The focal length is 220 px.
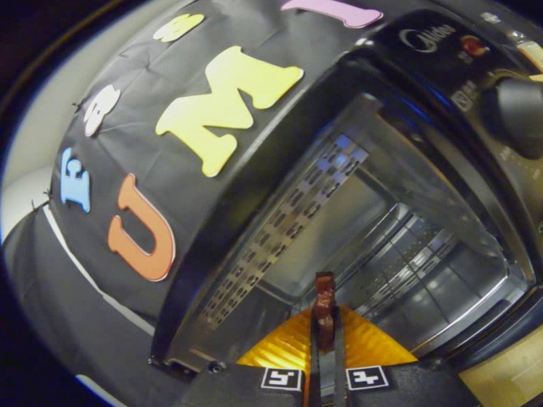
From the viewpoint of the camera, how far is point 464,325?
0.075 meters

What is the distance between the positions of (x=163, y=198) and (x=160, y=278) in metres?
0.278

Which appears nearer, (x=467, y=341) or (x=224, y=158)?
(x=467, y=341)

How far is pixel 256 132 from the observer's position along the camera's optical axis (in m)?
0.459

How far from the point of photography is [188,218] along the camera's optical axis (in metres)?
0.521

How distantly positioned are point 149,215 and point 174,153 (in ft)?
0.663

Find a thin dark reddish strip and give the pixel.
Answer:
(325, 288)

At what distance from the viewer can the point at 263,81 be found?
441mm

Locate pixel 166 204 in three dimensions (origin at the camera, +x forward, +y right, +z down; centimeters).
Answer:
(53.2, -28.4, -0.3)

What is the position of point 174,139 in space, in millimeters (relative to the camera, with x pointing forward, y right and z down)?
(511, -265, -192)

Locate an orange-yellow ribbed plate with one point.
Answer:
[287, 344]

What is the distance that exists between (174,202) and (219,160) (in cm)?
17.0

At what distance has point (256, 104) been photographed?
451 millimetres

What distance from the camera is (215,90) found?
0.472 meters

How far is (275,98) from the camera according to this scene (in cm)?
43.9

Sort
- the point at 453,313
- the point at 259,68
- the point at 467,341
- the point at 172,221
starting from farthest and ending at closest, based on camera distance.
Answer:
the point at 172,221
the point at 259,68
the point at 453,313
the point at 467,341

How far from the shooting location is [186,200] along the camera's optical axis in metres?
0.516

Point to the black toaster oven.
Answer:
(429, 42)

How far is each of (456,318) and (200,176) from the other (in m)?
0.532
